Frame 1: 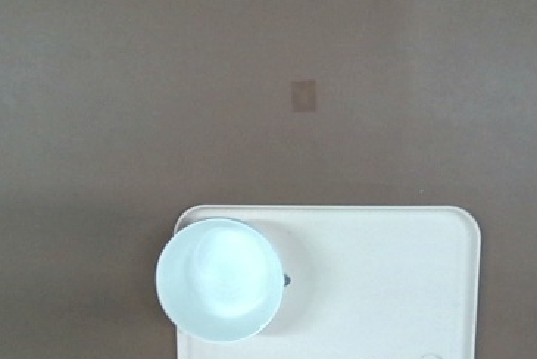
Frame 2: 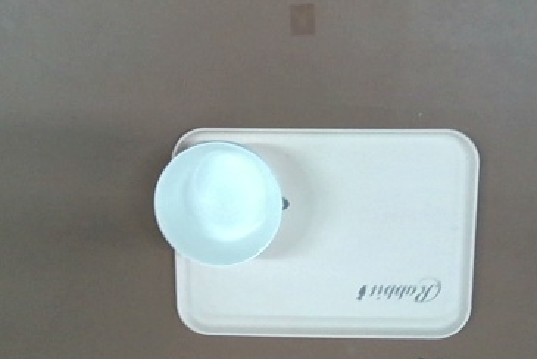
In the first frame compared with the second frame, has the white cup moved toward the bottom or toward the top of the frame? Toward the bottom
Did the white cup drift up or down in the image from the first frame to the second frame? Up
